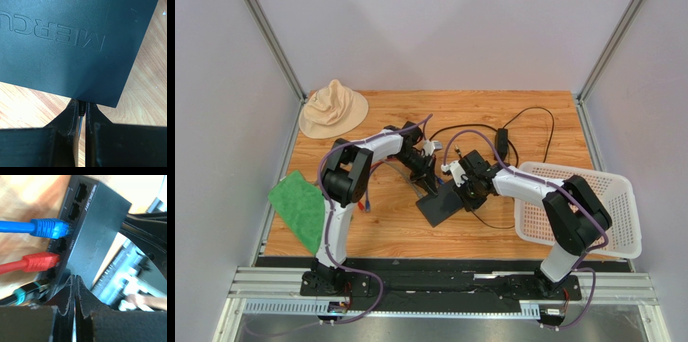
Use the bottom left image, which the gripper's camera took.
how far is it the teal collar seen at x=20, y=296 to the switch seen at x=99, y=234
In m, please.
0.089 m
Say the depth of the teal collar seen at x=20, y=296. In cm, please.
10.5 cm
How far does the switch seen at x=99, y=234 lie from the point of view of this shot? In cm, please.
14.6 cm
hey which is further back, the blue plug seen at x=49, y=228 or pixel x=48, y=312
the blue plug seen at x=49, y=228
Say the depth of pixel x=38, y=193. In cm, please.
9.7 cm
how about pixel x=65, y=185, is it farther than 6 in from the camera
no
